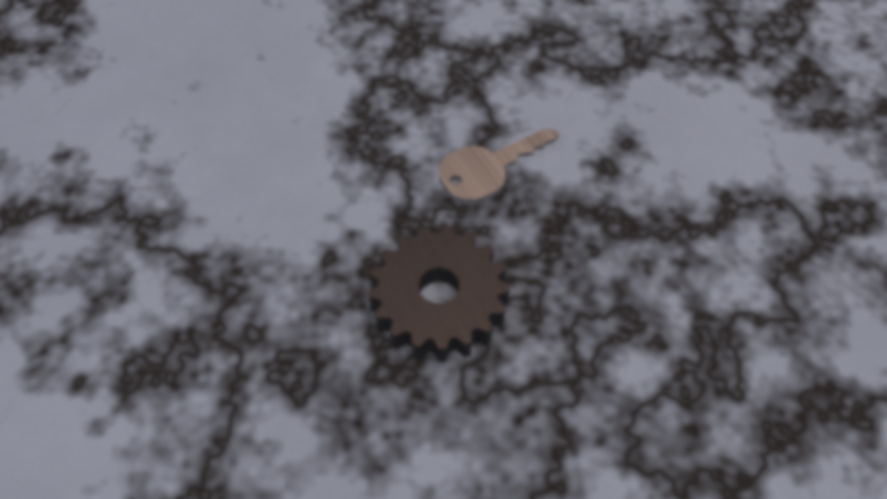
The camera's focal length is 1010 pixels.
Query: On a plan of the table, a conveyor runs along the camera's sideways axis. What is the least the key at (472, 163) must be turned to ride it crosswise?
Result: ~59°.
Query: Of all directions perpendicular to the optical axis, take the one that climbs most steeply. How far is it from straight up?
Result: ~58°.
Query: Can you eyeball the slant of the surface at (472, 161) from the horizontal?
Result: ~0°.
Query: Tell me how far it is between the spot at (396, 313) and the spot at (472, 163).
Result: ~6 centimeters.
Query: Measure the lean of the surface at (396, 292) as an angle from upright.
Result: ~90°.
